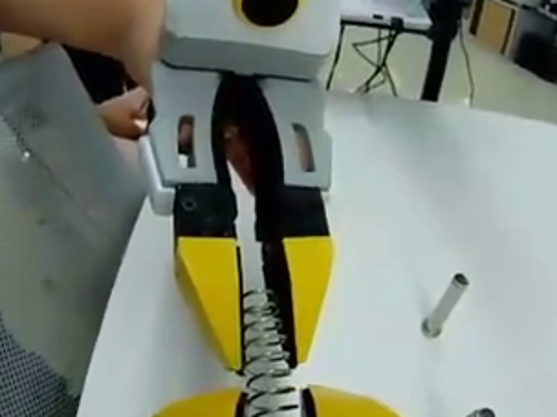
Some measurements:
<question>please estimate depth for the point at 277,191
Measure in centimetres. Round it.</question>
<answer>~15 centimetres</answer>
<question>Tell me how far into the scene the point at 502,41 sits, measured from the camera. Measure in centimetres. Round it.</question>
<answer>~381 centimetres</answer>
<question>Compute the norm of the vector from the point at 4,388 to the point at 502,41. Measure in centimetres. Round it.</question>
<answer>~513 centimetres</answer>
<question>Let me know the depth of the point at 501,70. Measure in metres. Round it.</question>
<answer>~3.49 metres</answer>
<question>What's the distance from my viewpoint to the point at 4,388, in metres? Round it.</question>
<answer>~0.17 metres</answer>
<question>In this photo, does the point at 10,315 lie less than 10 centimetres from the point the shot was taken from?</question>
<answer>no</answer>
